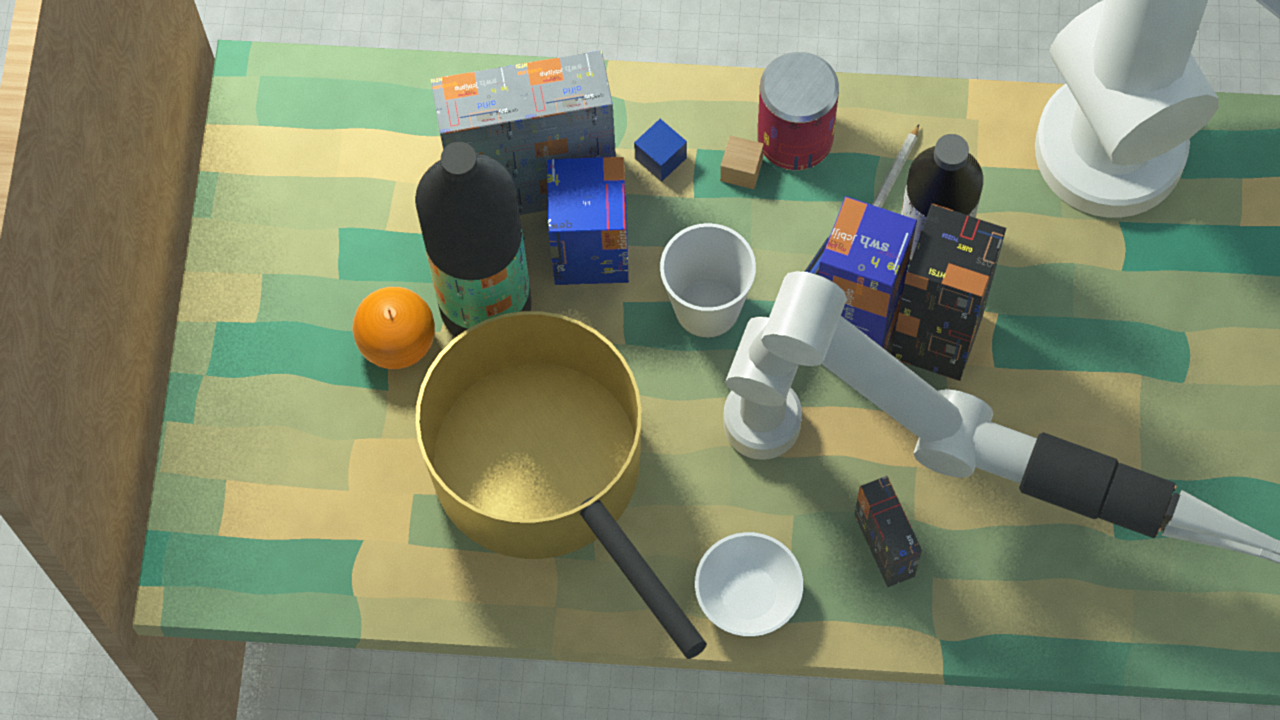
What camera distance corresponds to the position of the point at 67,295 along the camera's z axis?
213.8 centimetres

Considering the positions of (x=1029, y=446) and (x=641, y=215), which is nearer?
(x=1029, y=446)

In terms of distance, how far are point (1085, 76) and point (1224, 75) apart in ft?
3.132

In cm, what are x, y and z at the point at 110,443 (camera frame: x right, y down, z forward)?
(-46.7, 7.4, 231.2)

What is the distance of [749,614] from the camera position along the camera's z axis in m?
2.361

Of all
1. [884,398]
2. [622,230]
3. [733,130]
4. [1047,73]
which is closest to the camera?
[884,398]

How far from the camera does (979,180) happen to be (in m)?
2.361

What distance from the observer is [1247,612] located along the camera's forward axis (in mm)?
2357

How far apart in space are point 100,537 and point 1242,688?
101.9cm

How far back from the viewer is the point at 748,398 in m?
2.298

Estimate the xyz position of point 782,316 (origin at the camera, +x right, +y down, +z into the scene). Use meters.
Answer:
(0.117, -0.036, 2.148)

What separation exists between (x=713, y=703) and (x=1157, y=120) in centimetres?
95.3

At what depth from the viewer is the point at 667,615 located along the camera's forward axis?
2.223 m

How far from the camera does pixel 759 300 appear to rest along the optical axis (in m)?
2.479

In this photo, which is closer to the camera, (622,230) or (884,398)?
(884,398)

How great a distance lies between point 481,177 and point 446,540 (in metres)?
0.368

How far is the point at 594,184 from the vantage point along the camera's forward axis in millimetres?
2393
